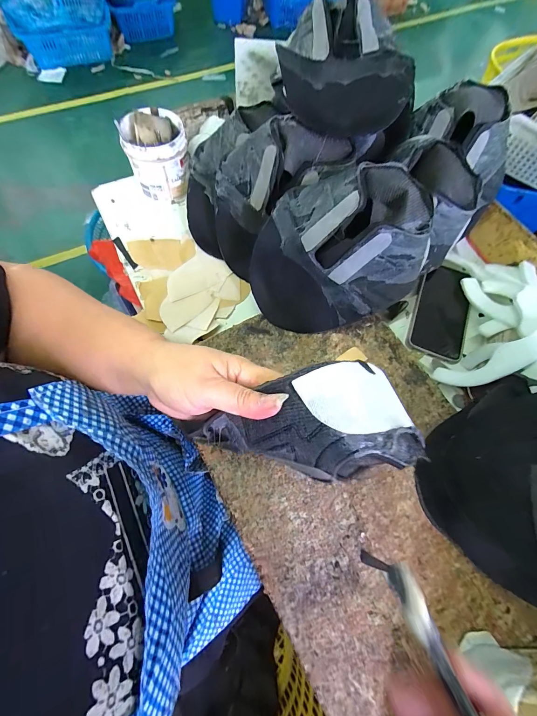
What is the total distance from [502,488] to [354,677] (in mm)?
221

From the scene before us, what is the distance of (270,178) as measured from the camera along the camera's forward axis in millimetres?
405

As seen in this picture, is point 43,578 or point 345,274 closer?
point 43,578

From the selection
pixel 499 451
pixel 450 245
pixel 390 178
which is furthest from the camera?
pixel 450 245

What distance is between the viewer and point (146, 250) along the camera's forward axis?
49.4 cm

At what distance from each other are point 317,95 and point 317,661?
60.2 centimetres

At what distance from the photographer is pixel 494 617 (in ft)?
1.018

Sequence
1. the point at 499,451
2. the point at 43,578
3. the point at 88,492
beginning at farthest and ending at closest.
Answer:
the point at 499,451, the point at 88,492, the point at 43,578

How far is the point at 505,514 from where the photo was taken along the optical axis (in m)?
0.293

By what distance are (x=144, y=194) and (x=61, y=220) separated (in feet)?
4.539

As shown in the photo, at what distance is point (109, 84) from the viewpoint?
2.036 meters

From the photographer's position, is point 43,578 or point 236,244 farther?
point 236,244

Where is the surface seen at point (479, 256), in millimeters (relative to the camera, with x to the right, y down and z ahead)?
(358, -172, 534)

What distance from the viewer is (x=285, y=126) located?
1.278 ft

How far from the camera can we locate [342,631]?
0.977 ft

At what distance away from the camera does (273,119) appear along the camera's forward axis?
1.258 feet

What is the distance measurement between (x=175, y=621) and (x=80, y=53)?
9.553ft

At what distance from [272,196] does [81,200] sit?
1.452 meters

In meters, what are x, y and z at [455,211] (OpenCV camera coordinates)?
(0.231, -0.181, 0.391)

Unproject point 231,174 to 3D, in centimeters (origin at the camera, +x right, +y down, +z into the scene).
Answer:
(-5.0, -24.8, 42.6)

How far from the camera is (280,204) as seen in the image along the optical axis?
0.375 m

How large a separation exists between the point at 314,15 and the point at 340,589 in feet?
2.115

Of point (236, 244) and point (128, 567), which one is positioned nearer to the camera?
point (128, 567)
